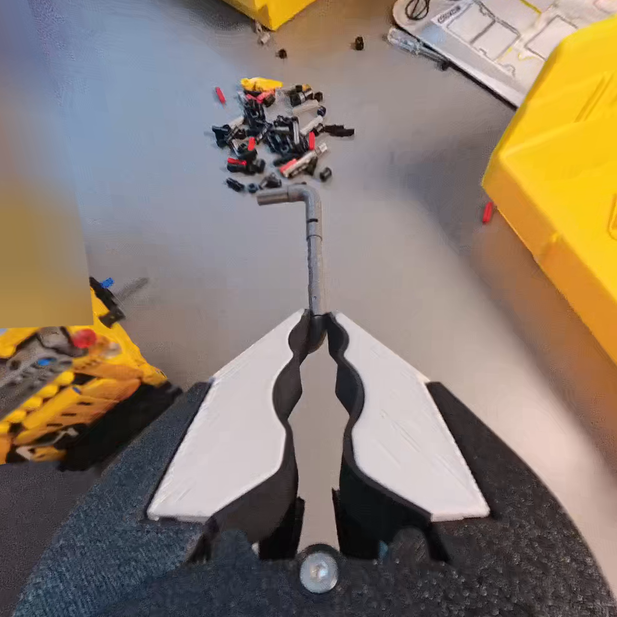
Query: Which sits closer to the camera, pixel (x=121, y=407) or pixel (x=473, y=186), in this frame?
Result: pixel (x=121, y=407)
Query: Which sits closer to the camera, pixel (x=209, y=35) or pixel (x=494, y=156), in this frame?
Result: pixel (x=494, y=156)
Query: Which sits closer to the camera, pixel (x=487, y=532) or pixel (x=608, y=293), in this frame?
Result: pixel (x=487, y=532)
